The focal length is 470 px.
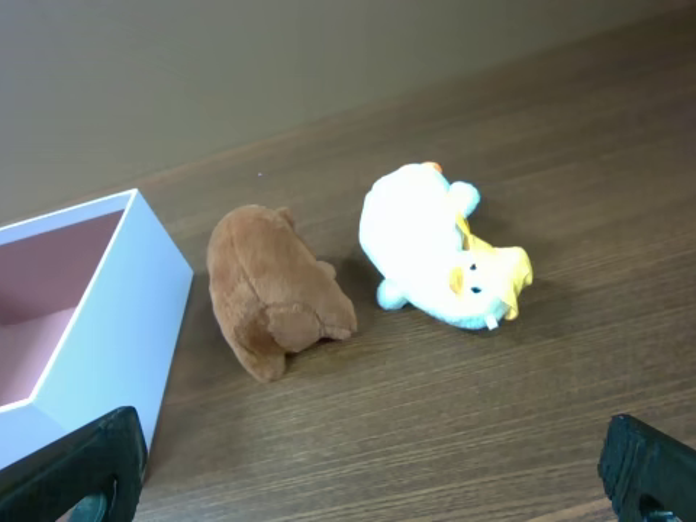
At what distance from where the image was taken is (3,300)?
0.422 meters

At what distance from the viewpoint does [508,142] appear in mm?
449

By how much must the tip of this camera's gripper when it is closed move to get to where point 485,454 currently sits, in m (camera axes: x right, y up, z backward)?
(0.064, -0.065, -0.142)

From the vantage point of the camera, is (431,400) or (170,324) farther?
(170,324)

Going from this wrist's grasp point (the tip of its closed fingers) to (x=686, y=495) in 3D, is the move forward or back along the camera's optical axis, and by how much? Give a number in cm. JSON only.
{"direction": "back", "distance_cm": 2.7}

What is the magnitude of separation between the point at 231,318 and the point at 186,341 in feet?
0.338

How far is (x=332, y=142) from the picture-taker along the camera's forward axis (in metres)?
0.549

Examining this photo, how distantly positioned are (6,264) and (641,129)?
55.6 centimetres

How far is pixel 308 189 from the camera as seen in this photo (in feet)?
1.591

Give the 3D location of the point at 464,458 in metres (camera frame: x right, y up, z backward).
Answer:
(0.060, -0.102, -0.238)

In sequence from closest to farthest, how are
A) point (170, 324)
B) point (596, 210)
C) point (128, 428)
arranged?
point (128, 428) < point (596, 210) < point (170, 324)

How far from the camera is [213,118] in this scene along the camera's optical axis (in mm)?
594

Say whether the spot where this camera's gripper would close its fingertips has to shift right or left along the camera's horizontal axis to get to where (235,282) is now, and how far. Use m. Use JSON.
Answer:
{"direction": "left", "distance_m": 0.072}

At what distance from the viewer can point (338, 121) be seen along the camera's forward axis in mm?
591

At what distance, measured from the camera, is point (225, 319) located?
28.3cm

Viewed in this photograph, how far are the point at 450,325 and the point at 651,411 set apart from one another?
0.121 meters

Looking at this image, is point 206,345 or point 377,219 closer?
point 377,219

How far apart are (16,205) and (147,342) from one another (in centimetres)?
43.3

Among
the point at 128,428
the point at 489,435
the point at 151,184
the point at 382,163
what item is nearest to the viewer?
the point at 128,428

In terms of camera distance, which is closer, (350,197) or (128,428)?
(128,428)

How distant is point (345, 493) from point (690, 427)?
17.5 centimetres

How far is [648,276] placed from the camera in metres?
0.287

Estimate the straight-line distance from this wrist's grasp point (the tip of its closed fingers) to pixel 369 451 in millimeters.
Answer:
177

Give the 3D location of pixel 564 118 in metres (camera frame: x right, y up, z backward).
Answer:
(0.218, 0.143, -0.455)

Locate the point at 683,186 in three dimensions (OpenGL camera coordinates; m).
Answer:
(0.256, 0.057, -0.338)

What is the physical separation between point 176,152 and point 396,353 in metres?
0.447

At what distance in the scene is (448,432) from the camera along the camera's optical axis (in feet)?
0.823
